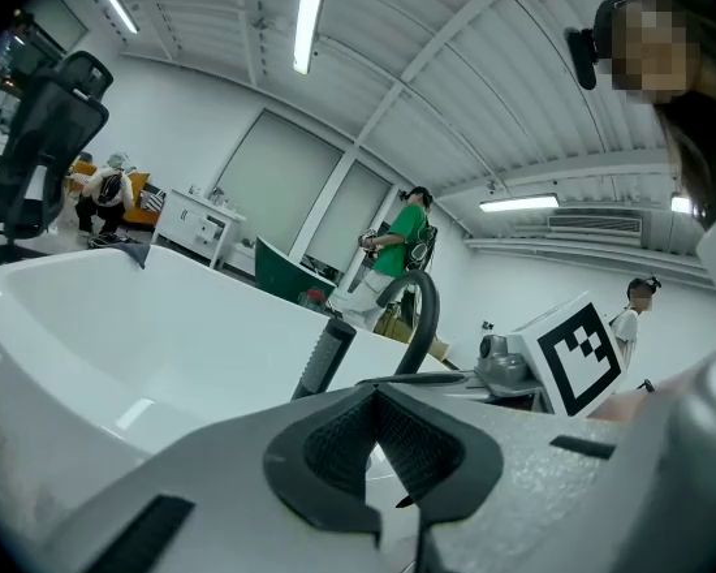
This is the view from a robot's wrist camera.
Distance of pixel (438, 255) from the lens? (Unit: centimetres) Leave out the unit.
381
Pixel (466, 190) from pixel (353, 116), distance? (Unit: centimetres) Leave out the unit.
208
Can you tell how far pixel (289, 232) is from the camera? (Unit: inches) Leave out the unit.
120
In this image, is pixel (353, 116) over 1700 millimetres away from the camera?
yep
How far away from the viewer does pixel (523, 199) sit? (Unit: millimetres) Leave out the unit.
1860
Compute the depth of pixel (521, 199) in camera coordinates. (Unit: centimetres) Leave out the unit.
189
